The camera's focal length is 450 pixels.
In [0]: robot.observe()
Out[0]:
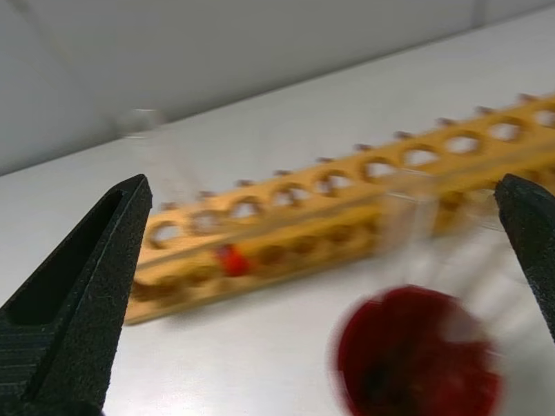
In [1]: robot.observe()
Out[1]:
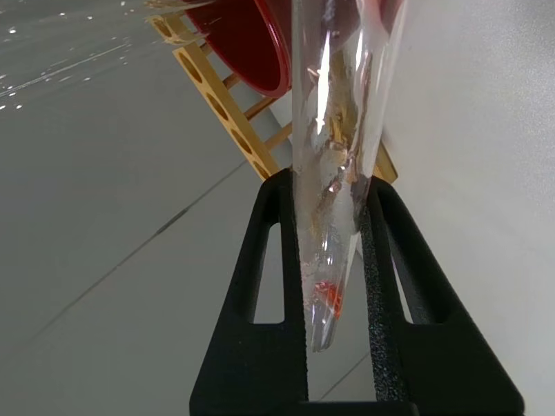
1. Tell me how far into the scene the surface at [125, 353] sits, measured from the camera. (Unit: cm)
57.7
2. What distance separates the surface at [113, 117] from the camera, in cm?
49.0
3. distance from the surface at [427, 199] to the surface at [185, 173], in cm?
29.9
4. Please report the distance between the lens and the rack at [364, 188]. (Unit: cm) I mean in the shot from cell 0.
28.5
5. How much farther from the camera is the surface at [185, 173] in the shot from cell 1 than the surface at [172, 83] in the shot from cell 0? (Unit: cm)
7.1
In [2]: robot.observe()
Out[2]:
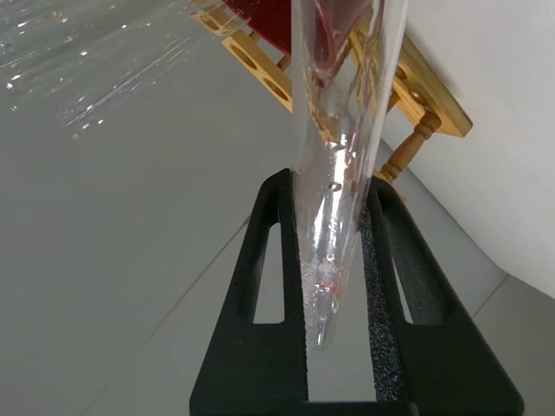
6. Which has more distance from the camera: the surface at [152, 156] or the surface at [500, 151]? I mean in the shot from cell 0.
surface at [152, 156]
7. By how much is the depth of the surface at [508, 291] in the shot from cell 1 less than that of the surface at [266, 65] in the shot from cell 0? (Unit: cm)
12.5
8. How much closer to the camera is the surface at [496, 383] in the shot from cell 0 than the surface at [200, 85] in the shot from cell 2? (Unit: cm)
29.8
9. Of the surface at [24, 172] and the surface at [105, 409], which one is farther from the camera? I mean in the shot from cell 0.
surface at [24, 172]
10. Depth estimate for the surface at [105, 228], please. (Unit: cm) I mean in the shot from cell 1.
52.3
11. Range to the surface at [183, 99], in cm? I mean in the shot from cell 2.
51.0
